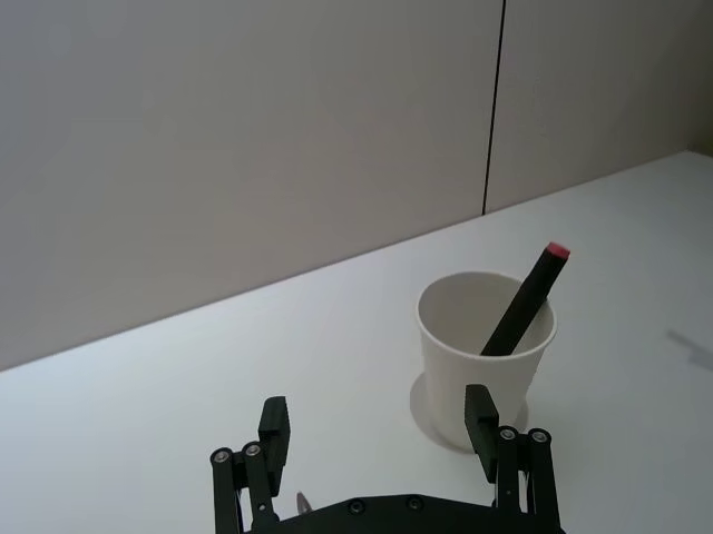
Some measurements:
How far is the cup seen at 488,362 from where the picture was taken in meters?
0.252 m
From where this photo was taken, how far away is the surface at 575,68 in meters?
0.563 m
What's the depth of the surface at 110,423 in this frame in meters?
0.343 m
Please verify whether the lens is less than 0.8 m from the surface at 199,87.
yes
